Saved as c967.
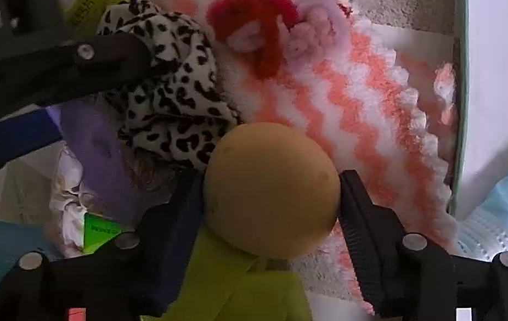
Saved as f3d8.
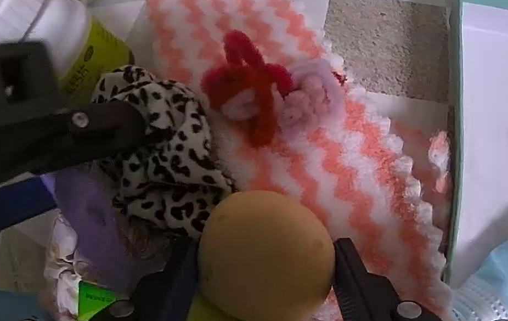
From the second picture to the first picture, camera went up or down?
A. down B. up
A
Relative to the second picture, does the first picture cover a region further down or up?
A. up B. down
B
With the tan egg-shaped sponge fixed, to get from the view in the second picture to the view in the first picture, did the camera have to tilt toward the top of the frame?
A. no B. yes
A
